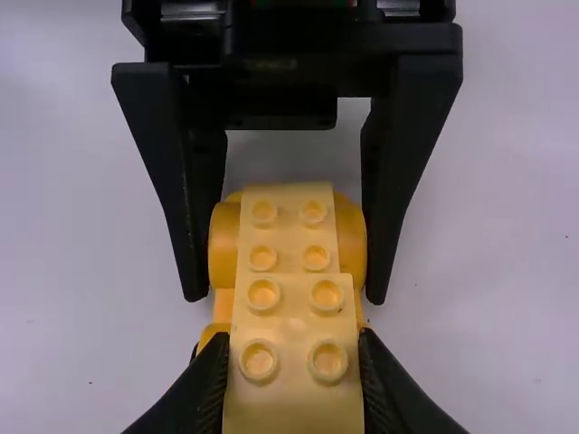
3D dist pixel (x=177, y=363) to pixel (x=118, y=371) - 2.2 centimetres
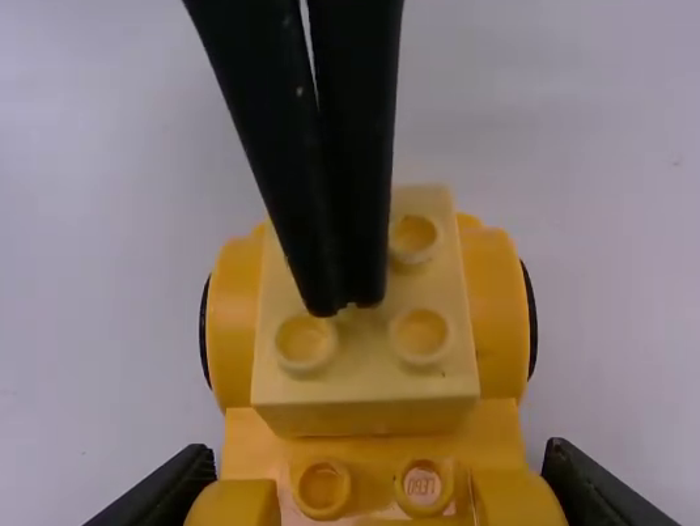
3D dist pixel (x=569, y=488) to pixel (x=424, y=177) - 8.9 centimetres
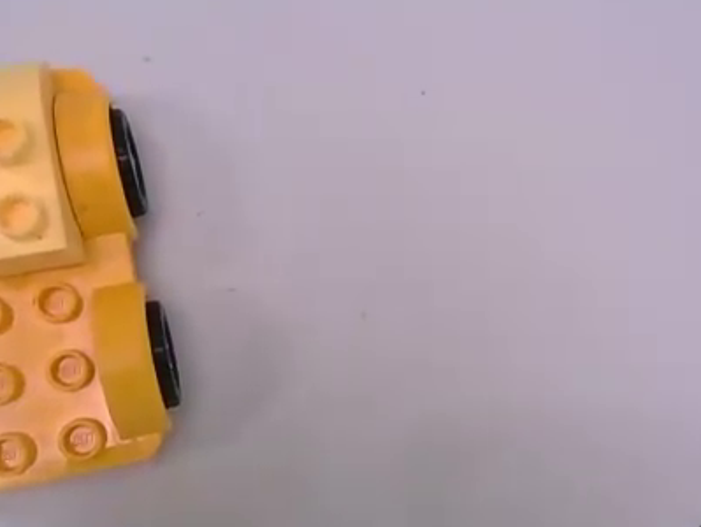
3D dist pixel (x=585, y=464) to pixel (x=417, y=4) - 14.4 centimetres
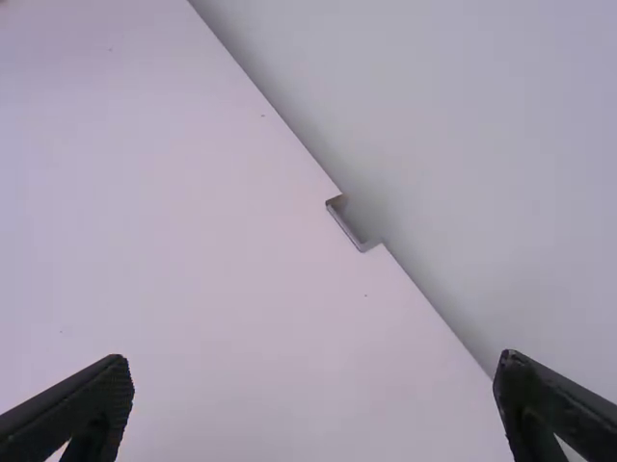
3D dist pixel (x=174, y=361) to pixel (x=287, y=393) - 8.1 centimetres
